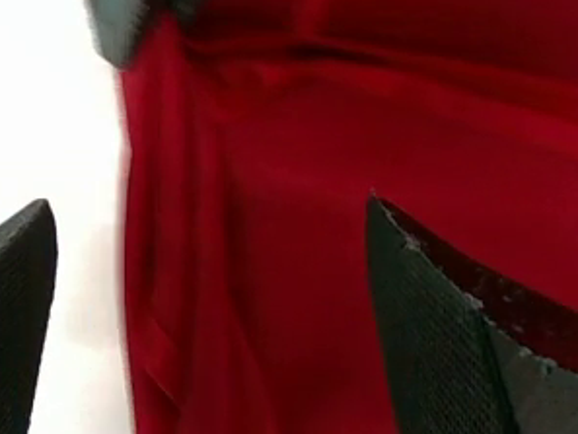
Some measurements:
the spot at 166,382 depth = 18 cm.
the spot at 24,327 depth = 12 cm.
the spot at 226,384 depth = 19 cm.
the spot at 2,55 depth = 17 cm.
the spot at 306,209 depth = 18 cm.
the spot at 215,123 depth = 17 cm.
